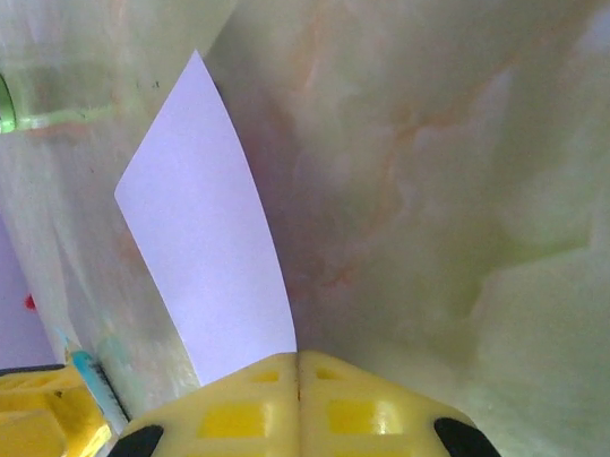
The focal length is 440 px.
Sideways distance, fingertips to the paper located at (x=187, y=195)? (Unit: m)
left by 0.04
What's the depth to the paper located at (x=187, y=195)? (Unit: m)
0.16
